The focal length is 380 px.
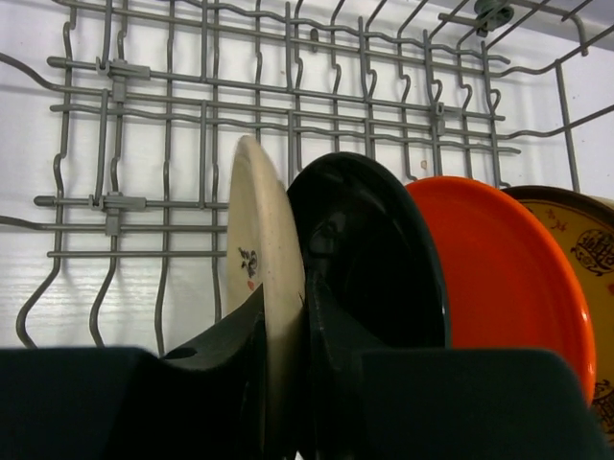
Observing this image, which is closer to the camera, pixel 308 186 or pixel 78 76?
pixel 308 186

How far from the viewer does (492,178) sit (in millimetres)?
310

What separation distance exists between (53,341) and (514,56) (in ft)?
1.360

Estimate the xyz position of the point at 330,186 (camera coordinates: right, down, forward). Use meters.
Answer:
(0.010, -0.021, 0.173)

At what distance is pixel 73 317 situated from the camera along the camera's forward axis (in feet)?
0.683

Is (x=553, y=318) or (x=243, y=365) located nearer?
(x=243, y=365)

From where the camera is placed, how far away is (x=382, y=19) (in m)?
0.300

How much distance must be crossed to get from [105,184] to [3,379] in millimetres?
216

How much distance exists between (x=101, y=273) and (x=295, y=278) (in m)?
0.154

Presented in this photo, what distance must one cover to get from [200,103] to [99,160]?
72mm

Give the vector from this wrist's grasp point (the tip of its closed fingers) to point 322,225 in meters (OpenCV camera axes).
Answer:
(0.012, -0.023, 0.031)

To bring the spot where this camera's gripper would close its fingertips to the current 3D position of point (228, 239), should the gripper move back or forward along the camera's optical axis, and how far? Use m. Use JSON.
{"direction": "forward", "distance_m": 0.071}

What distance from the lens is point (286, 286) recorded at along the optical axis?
11.0 cm

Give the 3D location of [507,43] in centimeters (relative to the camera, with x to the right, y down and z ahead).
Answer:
(18.0, -17.1, 33.8)

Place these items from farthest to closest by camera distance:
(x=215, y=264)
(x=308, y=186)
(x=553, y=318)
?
(x=215, y=264) > (x=308, y=186) > (x=553, y=318)

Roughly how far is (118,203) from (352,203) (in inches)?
5.58

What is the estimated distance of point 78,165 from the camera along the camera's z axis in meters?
0.221

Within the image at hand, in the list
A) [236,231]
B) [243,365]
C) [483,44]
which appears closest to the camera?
[243,365]

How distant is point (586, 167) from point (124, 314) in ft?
1.314

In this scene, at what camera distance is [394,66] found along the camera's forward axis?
0.977ft

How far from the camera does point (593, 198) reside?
0.178 meters

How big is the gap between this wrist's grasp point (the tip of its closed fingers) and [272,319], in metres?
0.046

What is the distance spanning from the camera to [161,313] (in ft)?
0.727

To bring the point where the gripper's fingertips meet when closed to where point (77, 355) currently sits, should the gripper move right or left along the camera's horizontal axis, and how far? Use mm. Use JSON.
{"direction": "left", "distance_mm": 16}

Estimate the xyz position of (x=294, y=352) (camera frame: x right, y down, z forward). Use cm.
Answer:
(-0.4, 3.3, 10.5)

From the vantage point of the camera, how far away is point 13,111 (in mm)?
216

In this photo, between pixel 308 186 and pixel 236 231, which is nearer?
pixel 308 186
